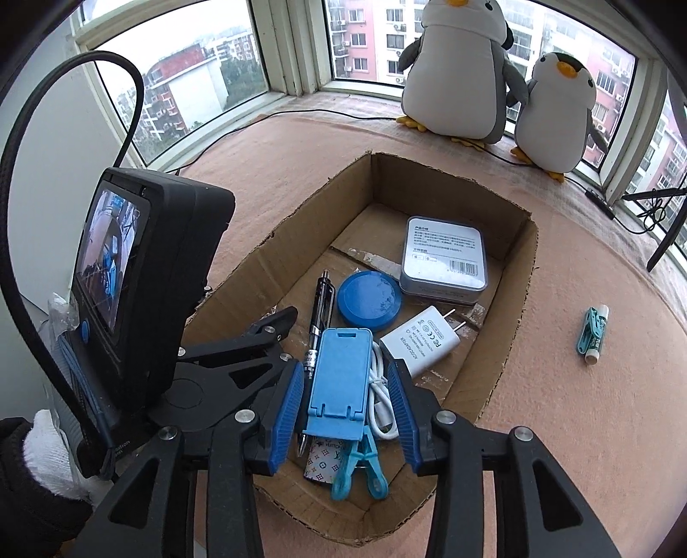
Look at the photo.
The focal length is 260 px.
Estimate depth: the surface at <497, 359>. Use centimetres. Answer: Approximately 13.1cm
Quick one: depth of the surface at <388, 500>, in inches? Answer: Approximately 4.9in
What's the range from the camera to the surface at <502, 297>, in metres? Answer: Approximately 0.181m
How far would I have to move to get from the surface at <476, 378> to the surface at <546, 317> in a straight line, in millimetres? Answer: Approximately 125mm
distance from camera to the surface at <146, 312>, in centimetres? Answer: Approximately 6.1cm
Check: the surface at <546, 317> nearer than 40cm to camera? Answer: Yes
